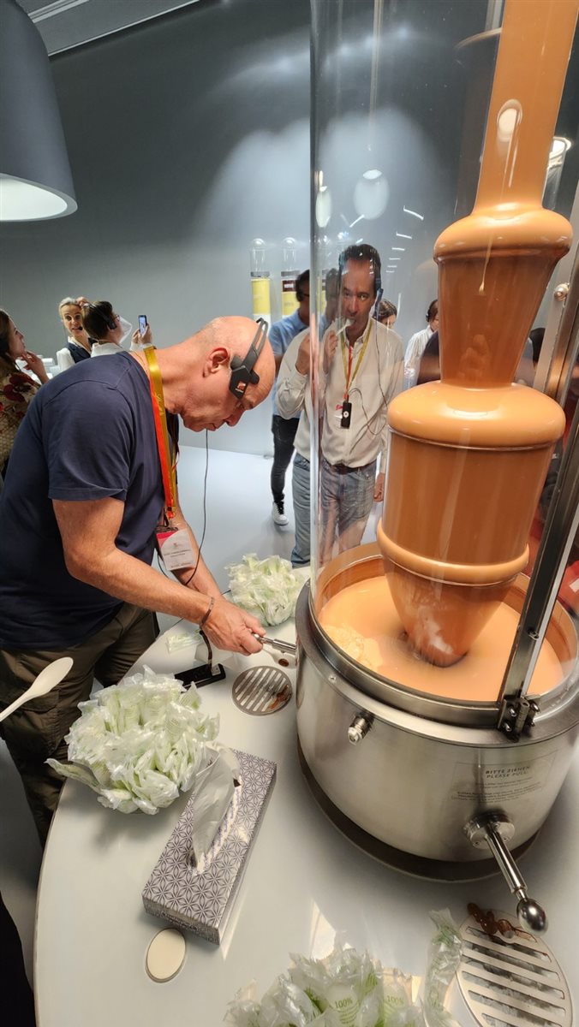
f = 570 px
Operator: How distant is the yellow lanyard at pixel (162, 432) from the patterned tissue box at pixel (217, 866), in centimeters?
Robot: 73.2 cm
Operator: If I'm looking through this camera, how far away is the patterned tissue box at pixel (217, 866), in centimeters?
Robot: 69.2 cm
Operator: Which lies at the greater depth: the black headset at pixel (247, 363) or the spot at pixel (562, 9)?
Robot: The black headset at pixel (247, 363)
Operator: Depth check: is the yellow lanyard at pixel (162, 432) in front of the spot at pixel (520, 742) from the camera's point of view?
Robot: No
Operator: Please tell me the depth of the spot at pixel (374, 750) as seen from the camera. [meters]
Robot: 0.653 m
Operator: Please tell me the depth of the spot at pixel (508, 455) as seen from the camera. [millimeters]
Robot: 581 mm
